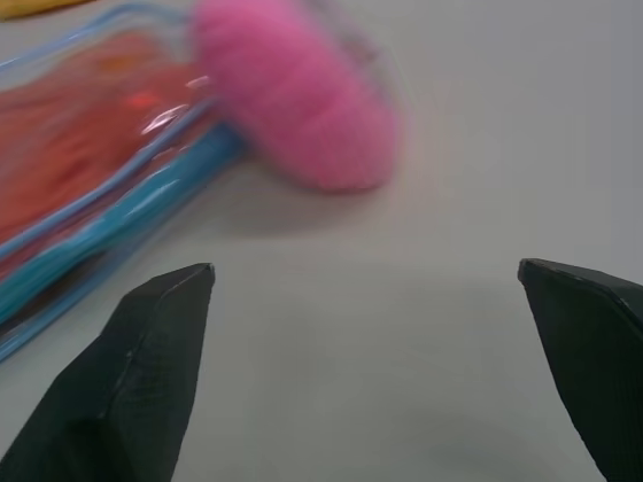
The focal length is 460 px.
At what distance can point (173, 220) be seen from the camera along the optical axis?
0.600 ft

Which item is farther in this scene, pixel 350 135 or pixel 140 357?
pixel 350 135

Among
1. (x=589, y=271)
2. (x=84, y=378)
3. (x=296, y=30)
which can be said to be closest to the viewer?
(x=84, y=378)

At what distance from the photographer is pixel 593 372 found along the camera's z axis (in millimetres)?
75

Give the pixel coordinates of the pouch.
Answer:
(76, 216)

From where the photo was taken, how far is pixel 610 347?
0.230ft

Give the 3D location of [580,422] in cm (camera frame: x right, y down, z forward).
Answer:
(4.5, 3.2, 7.8)

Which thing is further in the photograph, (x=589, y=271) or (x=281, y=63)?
(x=281, y=63)

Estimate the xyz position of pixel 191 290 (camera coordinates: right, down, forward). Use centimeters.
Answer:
(-2.5, 1.0, 8.6)

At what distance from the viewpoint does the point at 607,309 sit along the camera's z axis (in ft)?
0.233

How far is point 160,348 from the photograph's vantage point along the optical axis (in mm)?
69

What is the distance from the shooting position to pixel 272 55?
0.471ft

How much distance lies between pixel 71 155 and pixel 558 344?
7.53 inches

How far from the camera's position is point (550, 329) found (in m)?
0.088

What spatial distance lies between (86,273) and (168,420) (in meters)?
0.123

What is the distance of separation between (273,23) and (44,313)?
0.132 metres

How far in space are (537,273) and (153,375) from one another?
76mm

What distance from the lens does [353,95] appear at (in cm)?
15.1
